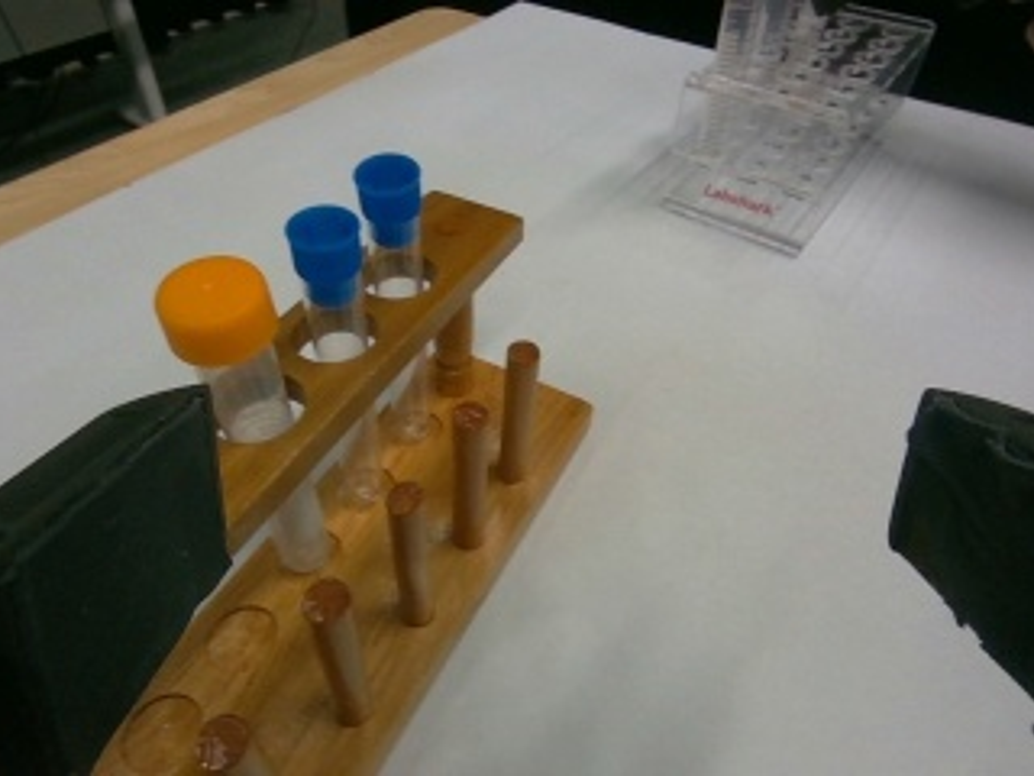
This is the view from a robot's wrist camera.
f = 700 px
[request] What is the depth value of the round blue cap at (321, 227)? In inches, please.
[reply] 6.1 inches.
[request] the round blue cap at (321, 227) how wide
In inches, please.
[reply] 0.6 inches.
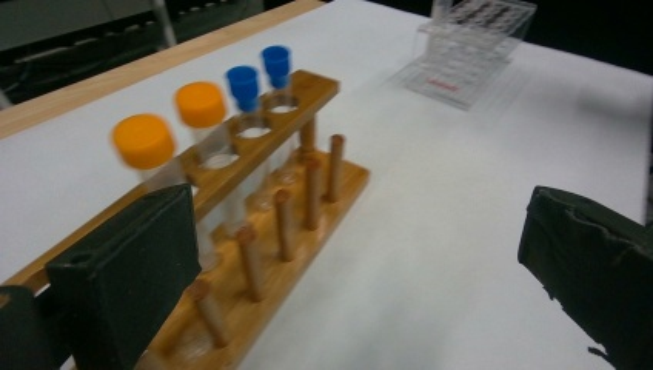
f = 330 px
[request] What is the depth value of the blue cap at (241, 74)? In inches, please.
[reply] 6.5 inches.
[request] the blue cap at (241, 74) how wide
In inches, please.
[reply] 0.5 inches.
